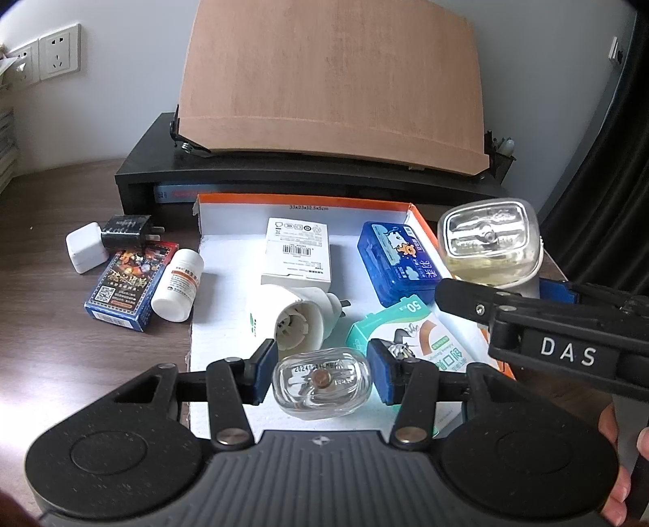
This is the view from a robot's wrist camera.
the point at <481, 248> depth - 13 cm
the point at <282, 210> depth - 30 cm
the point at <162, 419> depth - 6 cm
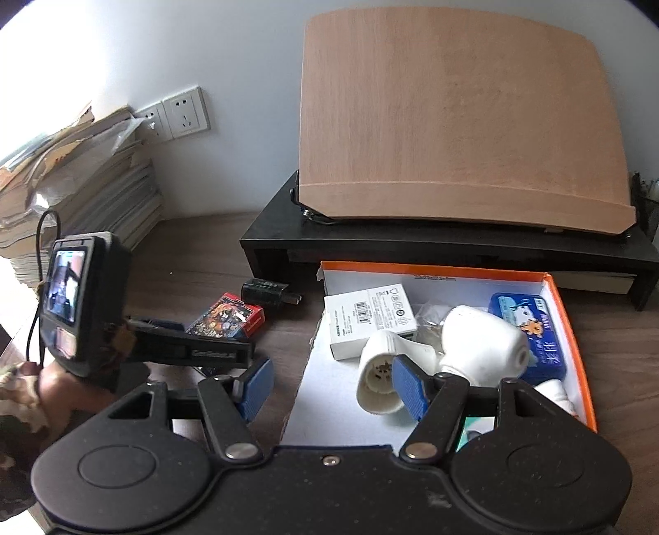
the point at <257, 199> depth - 53 cm
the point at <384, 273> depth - 29 cm
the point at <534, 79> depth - 23 cm
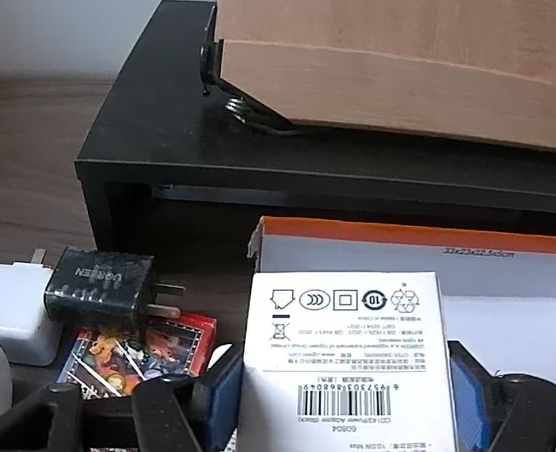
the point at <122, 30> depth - 39 cm
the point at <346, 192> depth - 22 cm
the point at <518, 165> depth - 23 cm
